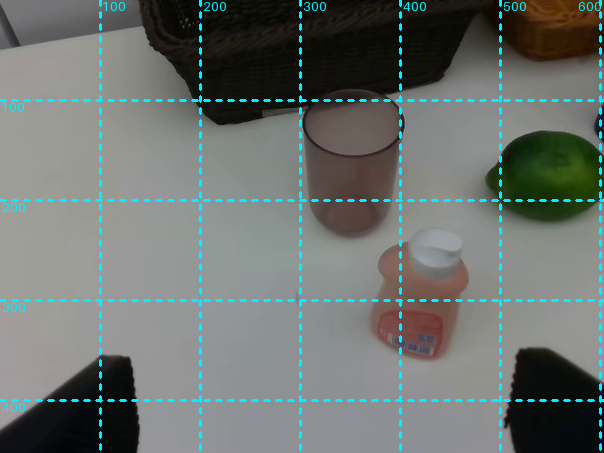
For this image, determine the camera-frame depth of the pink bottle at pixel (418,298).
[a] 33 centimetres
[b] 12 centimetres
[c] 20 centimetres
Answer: a
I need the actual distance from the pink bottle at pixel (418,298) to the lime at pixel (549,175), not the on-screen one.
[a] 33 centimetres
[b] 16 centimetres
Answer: b
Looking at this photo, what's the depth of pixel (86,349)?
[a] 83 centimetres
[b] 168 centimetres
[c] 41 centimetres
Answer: c
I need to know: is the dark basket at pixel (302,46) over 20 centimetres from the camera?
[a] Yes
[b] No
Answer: a
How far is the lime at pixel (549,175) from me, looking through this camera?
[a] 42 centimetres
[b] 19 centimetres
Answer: a
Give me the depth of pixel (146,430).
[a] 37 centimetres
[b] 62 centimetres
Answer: a
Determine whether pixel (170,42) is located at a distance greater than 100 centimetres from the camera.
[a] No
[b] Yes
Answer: a
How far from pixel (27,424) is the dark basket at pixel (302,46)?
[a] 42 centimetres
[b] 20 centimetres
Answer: a
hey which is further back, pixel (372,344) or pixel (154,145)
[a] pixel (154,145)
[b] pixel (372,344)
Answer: a
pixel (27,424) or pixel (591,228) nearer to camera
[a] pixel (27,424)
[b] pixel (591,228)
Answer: a
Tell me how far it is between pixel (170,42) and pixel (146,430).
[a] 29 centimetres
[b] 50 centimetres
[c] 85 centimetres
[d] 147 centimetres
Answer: a
